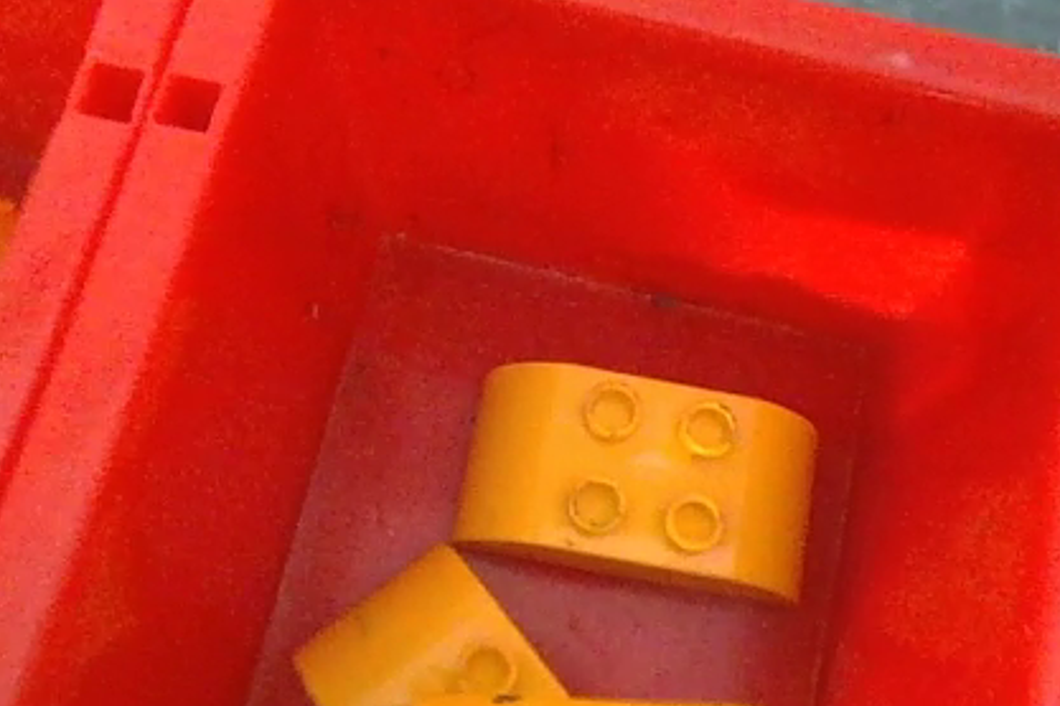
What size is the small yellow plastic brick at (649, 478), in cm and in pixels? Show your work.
Physical size ~ 5.8 cm
Endpoints: (475, 447), (807, 507)
Size in pixels = sqrt((807 - 475)**2 + (507 - 447)**2) = 337 px
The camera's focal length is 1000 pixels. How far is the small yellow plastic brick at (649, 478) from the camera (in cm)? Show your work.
Distance = focal length * physical size / size in pixels = 1000 * 5.8 / 337 = 17.2 cm
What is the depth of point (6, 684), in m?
0.098
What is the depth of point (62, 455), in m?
0.104
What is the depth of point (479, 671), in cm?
15.6
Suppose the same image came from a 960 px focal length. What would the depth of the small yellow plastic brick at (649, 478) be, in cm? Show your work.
Distance = focal length * physical size / size in pixels = 960 * 5.8 / 337 = 16.5 cm
